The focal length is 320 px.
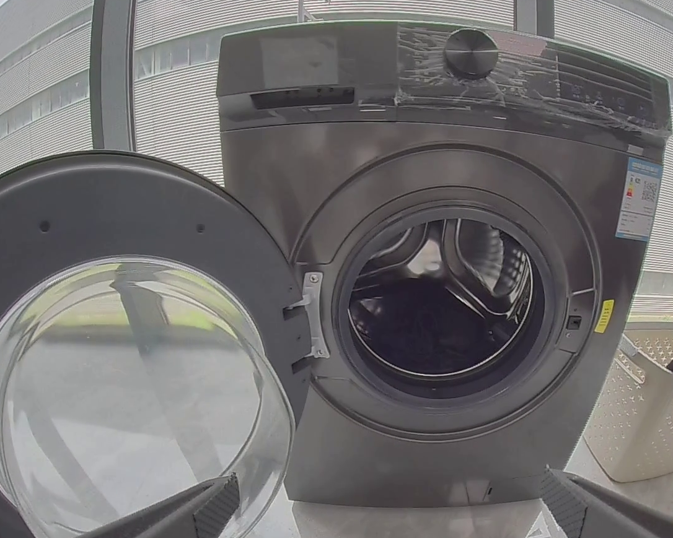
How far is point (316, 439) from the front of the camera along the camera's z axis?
515 millimetres

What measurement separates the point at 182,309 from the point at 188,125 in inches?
44.48

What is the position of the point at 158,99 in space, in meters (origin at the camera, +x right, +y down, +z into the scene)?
(-0.691, -0.660, 1.122)

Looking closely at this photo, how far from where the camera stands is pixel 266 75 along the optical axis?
13.71 inches

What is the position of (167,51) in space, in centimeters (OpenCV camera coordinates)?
(-65.4, -83.6, 106.3)

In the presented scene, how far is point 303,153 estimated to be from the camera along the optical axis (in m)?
0.38

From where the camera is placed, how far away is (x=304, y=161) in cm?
38.2

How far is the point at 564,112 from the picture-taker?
0.31 meters

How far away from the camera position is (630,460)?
472mm

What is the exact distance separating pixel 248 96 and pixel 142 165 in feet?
0.55

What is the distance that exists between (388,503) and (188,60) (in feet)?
4.97

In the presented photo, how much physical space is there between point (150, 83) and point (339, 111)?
118.0 centimetres

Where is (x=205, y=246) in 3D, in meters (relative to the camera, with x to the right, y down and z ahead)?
(-0.122, -0.023, 0.295)

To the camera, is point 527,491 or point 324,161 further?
point 527,491

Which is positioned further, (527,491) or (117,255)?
(527,491)

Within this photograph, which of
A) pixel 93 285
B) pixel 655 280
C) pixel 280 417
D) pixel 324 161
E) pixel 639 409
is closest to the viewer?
pixel 93 285

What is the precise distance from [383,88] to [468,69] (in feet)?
0.31

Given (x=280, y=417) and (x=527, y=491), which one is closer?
(x=280, y=417)

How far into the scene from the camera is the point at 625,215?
1.080 ft

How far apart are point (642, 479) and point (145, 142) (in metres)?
1.96

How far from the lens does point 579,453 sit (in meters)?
0.61

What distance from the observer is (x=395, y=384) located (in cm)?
48.5

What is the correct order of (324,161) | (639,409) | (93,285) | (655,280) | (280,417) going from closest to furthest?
(93,285) < (280,417) < (324,161) < (639,409) < (655,280)
